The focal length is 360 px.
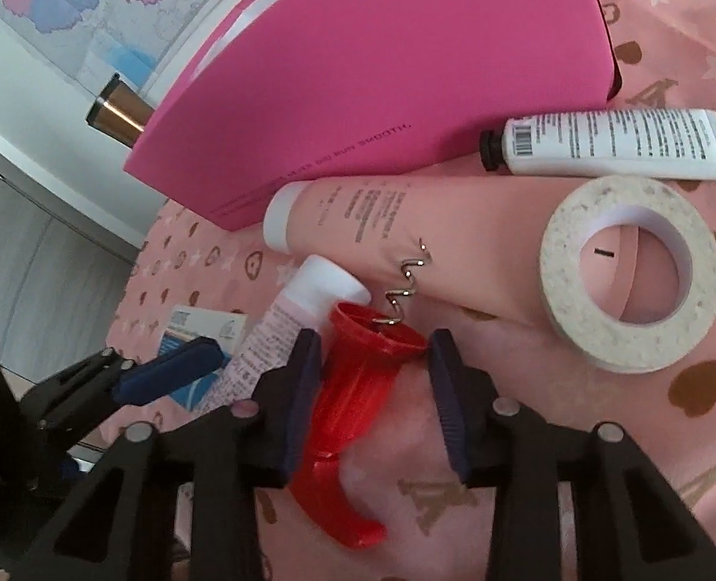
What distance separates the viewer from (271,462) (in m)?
0.071

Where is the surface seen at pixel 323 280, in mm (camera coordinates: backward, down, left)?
(-137, -4, 13)

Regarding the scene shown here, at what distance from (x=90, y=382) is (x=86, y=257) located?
1363 millimetres

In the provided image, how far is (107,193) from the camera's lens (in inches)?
40.39

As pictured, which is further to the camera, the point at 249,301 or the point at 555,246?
the point at 249,301

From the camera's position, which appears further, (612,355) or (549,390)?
(549,390)

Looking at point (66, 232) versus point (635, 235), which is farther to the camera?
point (66, 232)

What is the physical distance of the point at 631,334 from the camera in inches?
2.88

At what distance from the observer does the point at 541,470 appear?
0.059m

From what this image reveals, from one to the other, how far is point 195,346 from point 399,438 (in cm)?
9.6

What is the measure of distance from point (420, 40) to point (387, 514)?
0.539 ft

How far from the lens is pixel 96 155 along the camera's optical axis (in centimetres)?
79.5

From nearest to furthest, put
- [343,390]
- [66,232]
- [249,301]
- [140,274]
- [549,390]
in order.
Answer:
[549,390] < [343,390] < [249,301] < [140,274] < [66,232]

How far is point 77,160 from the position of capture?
84.4cm

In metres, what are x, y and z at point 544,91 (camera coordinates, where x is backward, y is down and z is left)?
(-0.109, -0.074, -0.071)

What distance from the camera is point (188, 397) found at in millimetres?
176

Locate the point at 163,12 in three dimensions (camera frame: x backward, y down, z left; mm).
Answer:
(-341, -379, 285)

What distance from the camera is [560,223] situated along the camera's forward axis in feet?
0.300

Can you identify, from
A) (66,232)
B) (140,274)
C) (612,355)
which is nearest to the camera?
(612,355)

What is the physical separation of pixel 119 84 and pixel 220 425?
0.540 metres

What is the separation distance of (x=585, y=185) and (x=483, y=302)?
0.050m

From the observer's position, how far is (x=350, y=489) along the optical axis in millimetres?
123

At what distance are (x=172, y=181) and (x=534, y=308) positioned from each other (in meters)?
0.225
